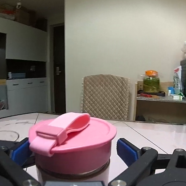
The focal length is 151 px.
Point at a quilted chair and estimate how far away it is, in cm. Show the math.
Position in the image: (106, 100)
Endpoints: (81, 95), (130, 98)
Apparent span = √((130 − 81)² + (98 − 95)²) = 49 px
True span ≈ 42.4 cm
Depth = focal length × true span / apparent span = 151 × 42.4 / 49 = 130.7 cm
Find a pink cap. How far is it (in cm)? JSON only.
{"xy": [74, 140], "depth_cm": 12.1}
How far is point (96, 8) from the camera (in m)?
1.310
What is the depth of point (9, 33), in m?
2.198
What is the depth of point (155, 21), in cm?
109.1
